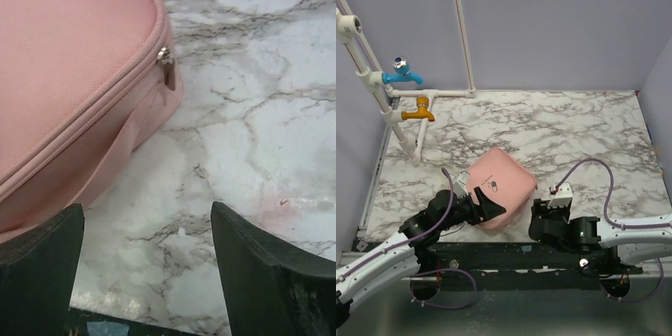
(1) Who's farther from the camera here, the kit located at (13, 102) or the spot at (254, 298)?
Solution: The kit located at (13, 102) is farther.
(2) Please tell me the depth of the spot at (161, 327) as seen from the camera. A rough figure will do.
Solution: Around 22 centimeters.
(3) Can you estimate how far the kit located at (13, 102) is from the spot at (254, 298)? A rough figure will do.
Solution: My estimate is 17 centimeters.
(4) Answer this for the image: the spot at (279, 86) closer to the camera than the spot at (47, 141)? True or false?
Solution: false
